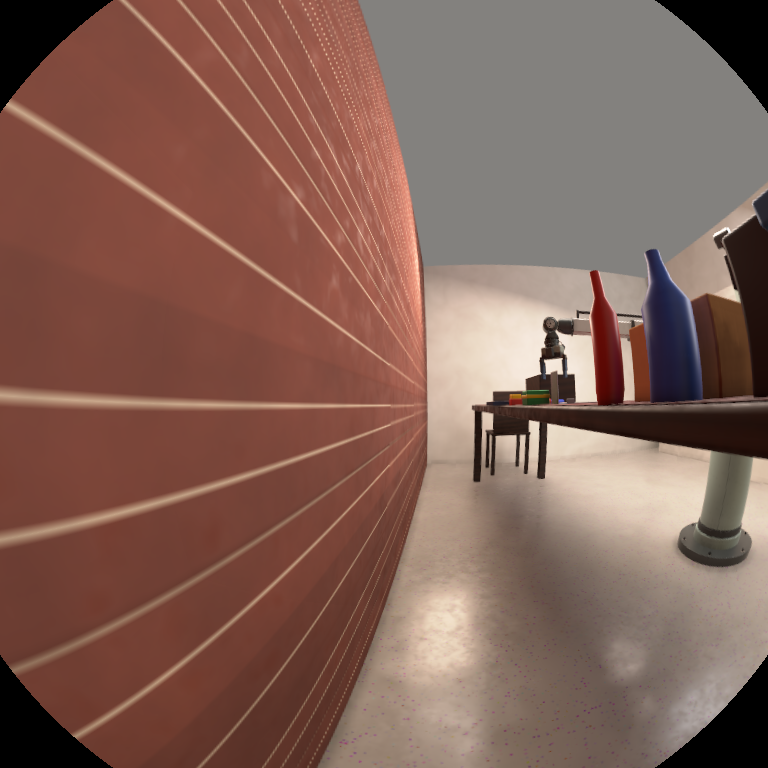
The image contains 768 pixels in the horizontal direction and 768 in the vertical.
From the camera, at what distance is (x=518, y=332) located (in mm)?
3418

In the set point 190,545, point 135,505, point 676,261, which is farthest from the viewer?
point 676,261

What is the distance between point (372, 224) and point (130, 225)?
30.05 inches

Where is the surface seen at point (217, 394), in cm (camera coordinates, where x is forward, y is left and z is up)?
(20.9, 13.9, -0.9)

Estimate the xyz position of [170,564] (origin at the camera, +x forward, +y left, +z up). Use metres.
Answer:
(0.132, 0.153, -0.129)

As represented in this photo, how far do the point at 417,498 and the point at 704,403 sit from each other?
83.69 inches

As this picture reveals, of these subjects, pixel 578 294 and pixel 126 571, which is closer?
pixel 126 571

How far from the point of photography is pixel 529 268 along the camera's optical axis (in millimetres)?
3429

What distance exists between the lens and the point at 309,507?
0.364 metres

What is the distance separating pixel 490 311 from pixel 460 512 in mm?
2681

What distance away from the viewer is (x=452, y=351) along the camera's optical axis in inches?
141.04

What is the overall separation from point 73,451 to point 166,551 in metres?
0.097

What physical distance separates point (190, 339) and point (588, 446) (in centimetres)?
423.1

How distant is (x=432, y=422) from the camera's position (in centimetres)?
357.0

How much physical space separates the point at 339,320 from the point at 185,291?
0.344 meters

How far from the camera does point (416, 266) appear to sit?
2.415 meters

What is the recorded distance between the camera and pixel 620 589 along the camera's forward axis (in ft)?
2.053

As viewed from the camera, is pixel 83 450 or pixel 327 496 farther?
pixel 327 496

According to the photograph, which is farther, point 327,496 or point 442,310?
point 442,310

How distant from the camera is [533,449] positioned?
327.1 centimetres

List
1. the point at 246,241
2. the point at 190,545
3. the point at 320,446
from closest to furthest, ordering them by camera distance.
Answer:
the point at 190,545 < the point at 246,241 < the point at 320,446

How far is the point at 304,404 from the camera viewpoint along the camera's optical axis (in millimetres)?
368

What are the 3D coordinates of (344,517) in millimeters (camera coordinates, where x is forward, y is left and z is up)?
(499, 76, -256)
